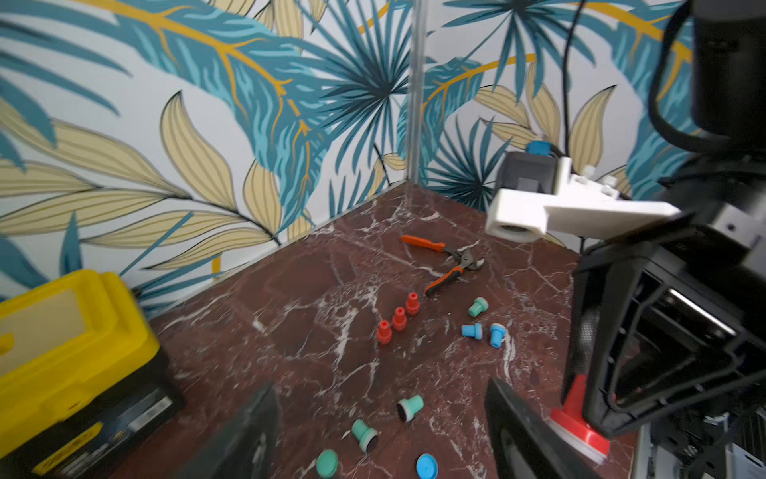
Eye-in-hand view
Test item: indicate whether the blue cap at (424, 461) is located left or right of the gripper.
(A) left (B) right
(B)
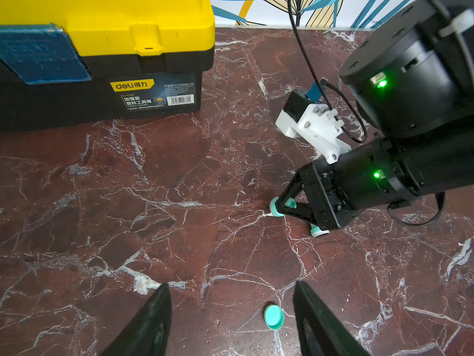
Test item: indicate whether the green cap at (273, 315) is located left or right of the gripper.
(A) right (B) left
(A)
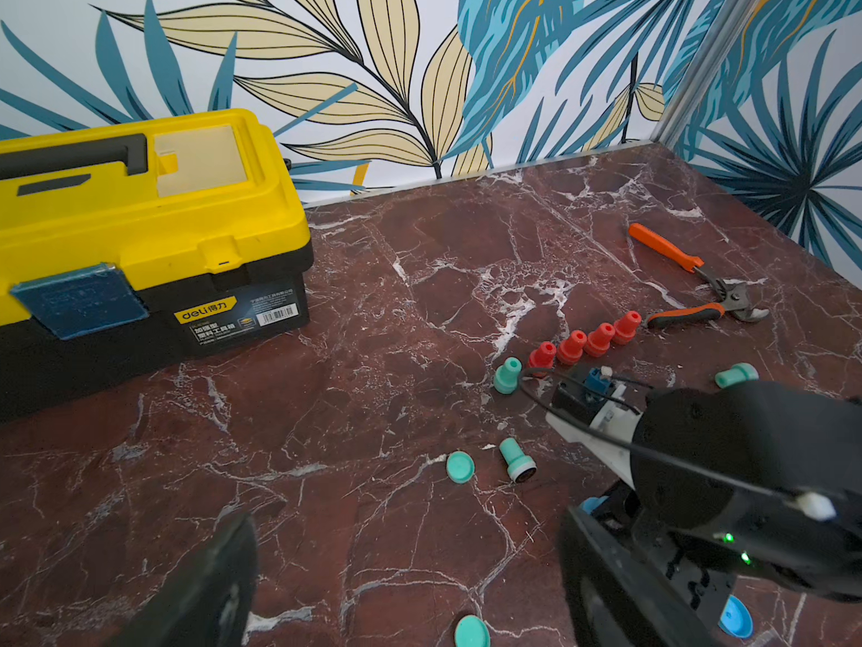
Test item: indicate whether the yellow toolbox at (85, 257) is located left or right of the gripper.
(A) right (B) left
(B)
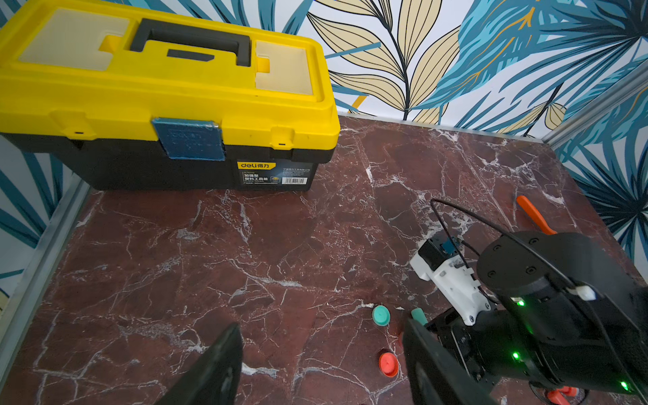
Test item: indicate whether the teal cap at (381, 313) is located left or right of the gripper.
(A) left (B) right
(B)
